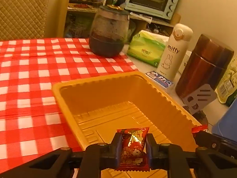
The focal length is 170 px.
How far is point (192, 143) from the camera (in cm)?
30.5
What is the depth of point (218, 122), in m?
0.394
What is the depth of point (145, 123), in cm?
36.0
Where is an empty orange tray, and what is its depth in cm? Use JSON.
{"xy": [116, 97], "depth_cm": 37.2}
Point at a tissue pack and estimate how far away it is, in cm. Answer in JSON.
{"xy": [146, 47], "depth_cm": 60.0}
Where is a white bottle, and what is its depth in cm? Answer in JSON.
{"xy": [175, 47], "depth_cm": 48.2}
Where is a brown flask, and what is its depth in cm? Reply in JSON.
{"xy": [203, 70], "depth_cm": 42.2}
